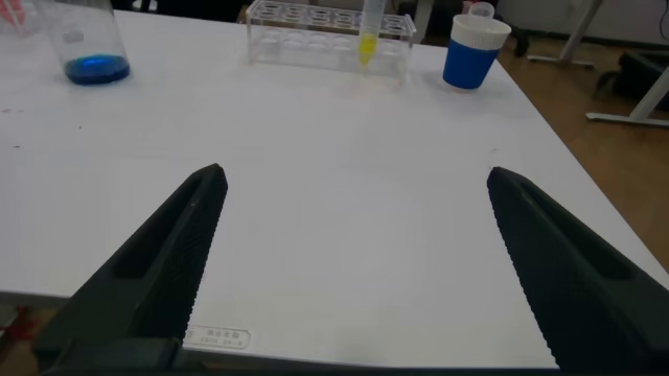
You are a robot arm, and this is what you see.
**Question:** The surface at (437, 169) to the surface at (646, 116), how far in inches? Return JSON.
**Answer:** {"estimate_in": 95.6}

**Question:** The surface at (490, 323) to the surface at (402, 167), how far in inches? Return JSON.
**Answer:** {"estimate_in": 6.9}

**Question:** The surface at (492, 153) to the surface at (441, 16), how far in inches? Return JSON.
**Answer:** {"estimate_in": 117.0}

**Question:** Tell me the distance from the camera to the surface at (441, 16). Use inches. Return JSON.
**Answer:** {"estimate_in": 113.3}

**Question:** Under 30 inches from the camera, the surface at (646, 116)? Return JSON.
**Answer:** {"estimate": false}

